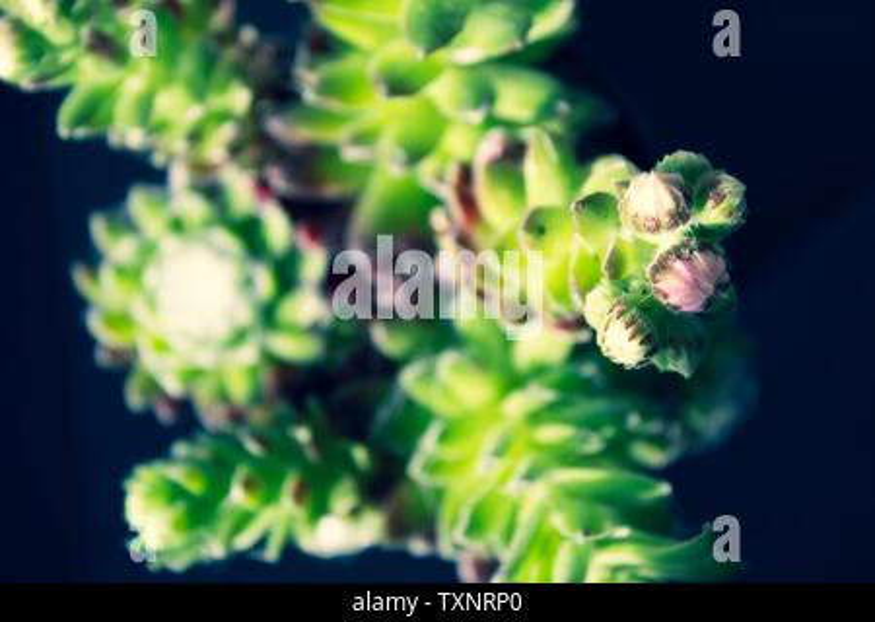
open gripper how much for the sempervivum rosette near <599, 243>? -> Roughly 18 mm.
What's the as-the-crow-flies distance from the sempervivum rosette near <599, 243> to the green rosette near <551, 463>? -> 45 mm
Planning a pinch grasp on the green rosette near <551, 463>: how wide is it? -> 29 mm or so.
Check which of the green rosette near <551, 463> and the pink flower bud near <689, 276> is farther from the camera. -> I think the green rosette.
